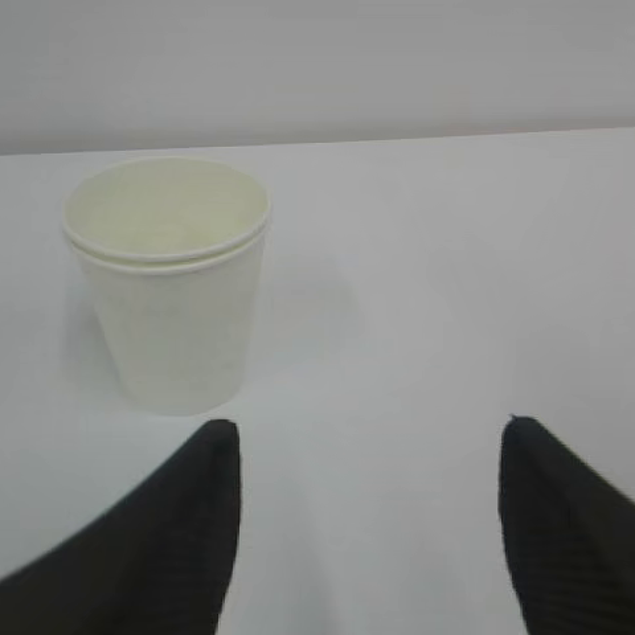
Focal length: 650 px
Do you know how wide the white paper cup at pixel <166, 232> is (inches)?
2.3 in

